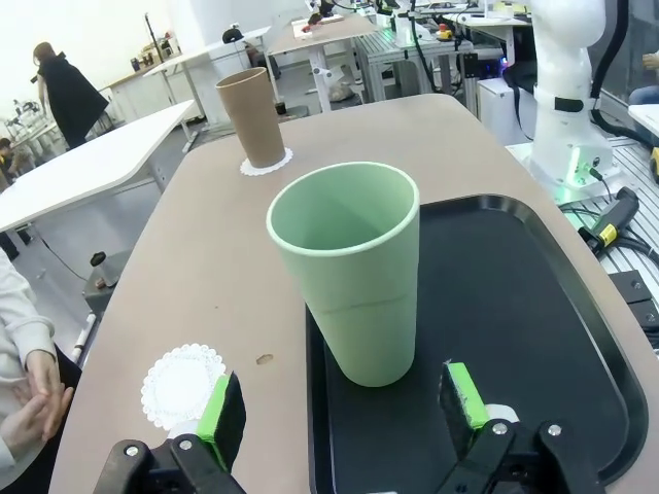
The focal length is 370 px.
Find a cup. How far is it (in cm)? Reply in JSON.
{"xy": [350, 273], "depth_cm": 18.4}
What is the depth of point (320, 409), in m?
0.274
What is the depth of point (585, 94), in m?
0.513
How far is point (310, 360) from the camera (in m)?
0.301
